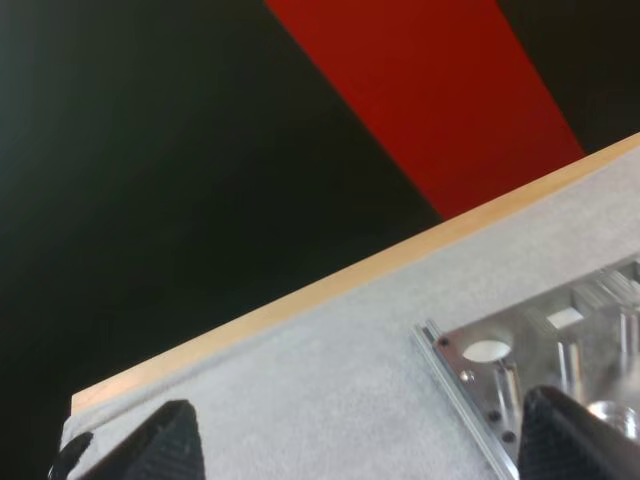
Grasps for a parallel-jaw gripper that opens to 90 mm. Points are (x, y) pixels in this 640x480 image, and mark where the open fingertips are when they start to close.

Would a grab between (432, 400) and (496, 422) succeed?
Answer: No

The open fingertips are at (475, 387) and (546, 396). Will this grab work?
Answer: Yes

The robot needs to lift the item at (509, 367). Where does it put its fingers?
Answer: [[485, 394], [534, 388]]

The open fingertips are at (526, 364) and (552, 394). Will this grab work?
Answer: No

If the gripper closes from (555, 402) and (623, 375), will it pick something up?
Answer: No

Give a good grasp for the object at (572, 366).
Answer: [[549, 358], [594, 371]]

